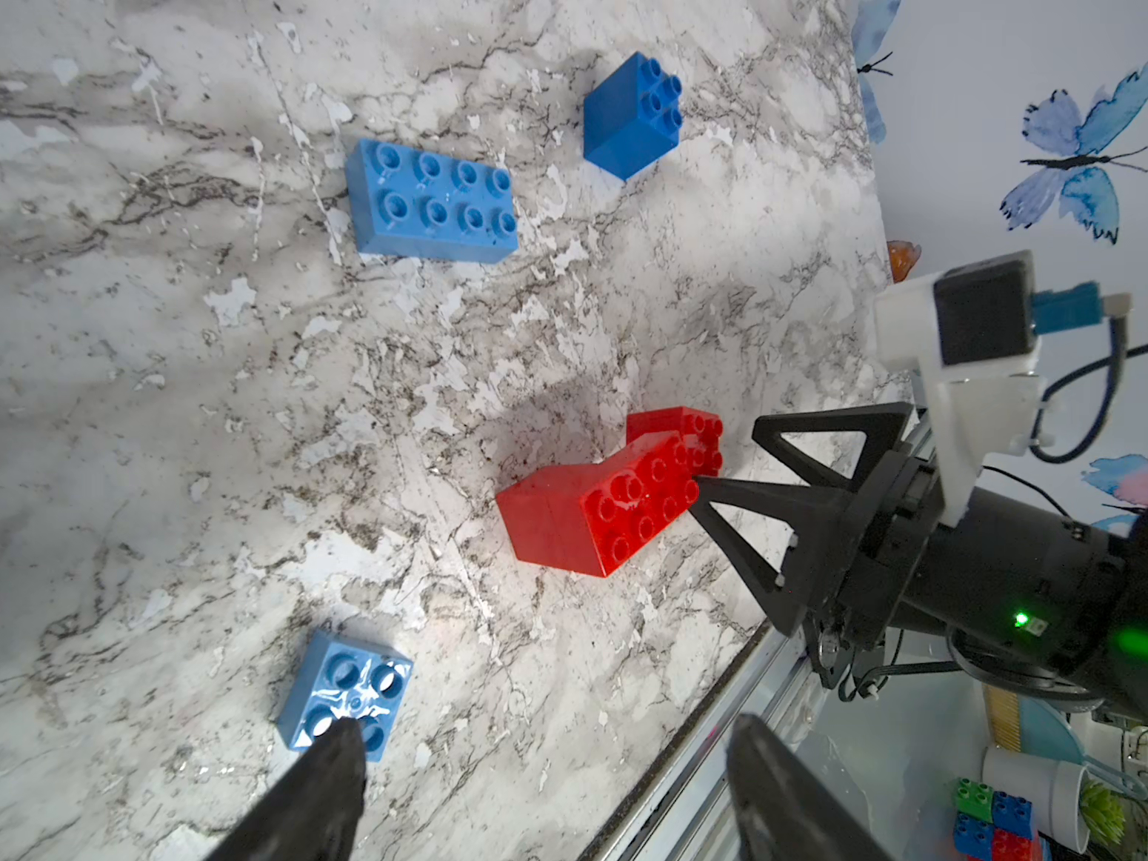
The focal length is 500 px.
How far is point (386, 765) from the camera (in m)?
0.194
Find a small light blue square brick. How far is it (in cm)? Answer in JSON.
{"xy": [351, 680], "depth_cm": 16.7}
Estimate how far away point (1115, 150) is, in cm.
48.2
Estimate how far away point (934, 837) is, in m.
0.561
